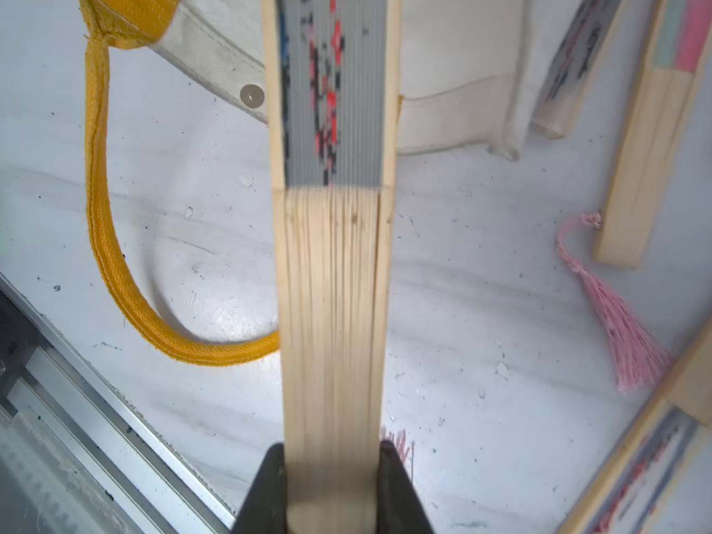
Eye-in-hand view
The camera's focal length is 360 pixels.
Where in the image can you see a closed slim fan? (333, 225)
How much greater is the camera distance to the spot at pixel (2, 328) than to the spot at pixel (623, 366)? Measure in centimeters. 5.4
